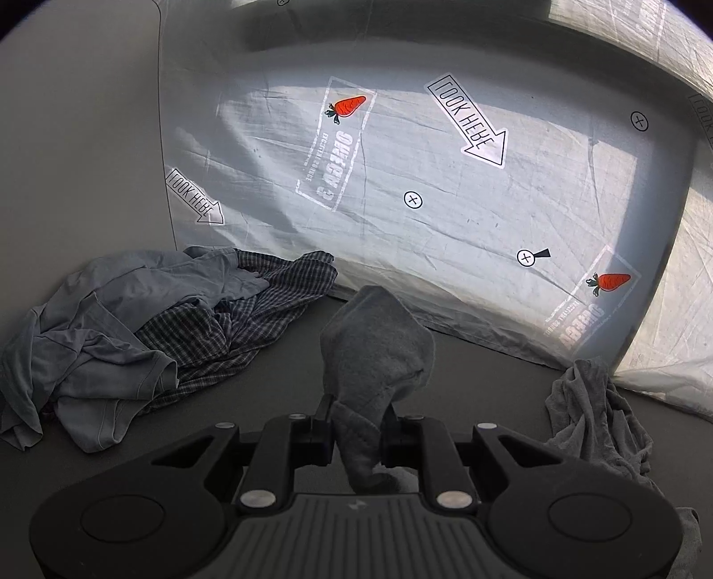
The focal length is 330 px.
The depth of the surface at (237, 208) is fifty-six centimetres.
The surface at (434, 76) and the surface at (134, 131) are forty-six centimetres apart.
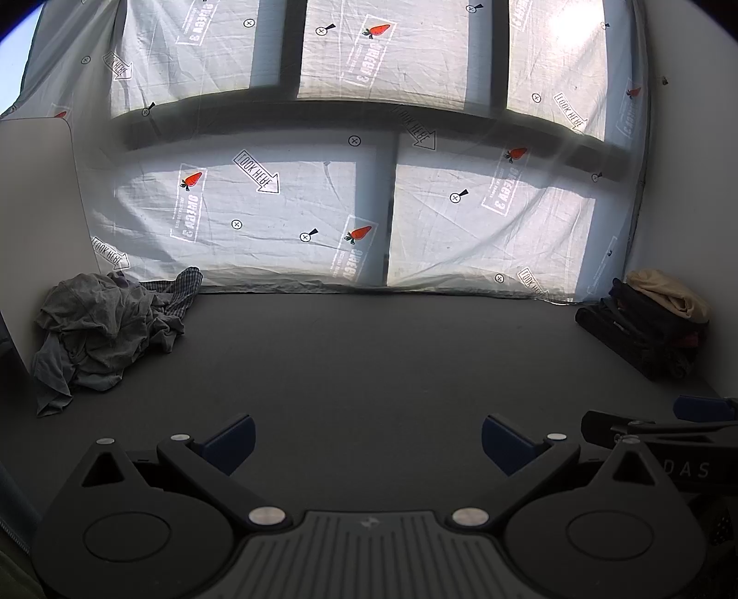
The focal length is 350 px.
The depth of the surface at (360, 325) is seventy-eight centimetres.
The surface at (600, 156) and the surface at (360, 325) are eighty-eight centimetres apart.
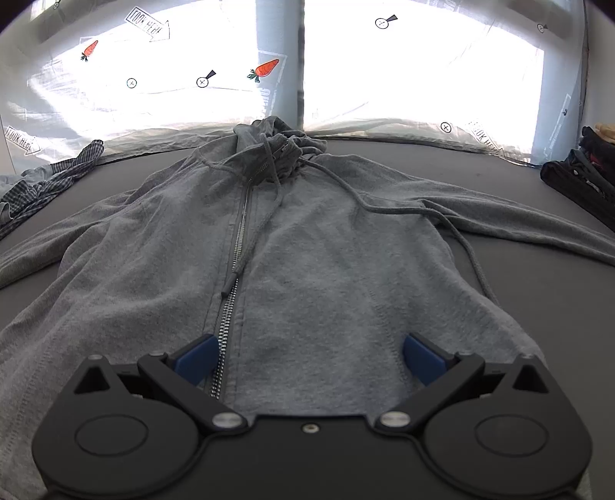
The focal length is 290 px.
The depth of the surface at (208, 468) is four centimetres.
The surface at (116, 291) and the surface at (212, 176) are nineteen centimetres apart.
